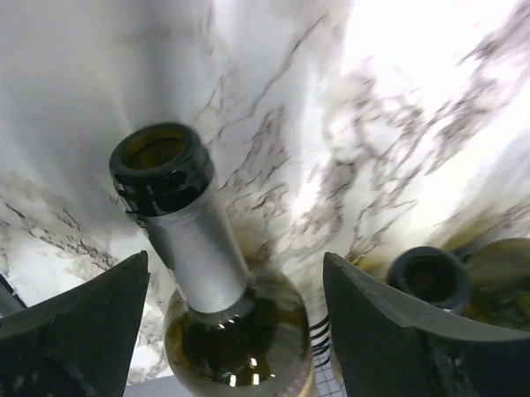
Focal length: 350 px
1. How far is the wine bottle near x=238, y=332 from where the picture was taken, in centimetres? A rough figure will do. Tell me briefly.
The depth at the wine bottle near x=238, y=332 is 14 centimeters.
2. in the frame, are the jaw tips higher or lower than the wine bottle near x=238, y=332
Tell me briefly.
In the frame, the jaw tips appear higher than the wine bottle near x=238, y=332.
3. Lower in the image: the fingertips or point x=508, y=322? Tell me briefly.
In the image, point x=508, y=322 appears lower than the fingertips.
